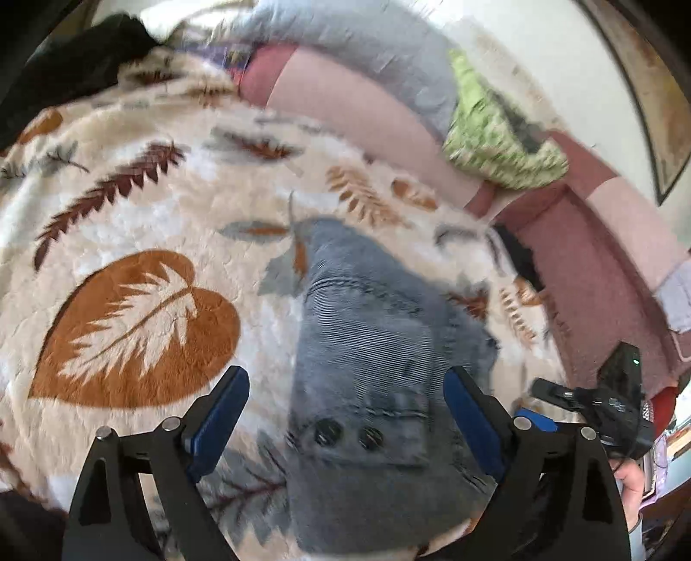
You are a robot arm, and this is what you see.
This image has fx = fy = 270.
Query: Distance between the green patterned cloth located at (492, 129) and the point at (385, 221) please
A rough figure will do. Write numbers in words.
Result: Four hundred twenty-one millimetres.
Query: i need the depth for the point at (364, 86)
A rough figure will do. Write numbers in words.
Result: Four hundred eighty-five millimetres.
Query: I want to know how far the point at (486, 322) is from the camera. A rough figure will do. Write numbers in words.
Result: Three hundred sixty-nine millimetres.
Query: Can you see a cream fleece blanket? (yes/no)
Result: Yes.
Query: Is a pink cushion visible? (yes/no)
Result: Yes.
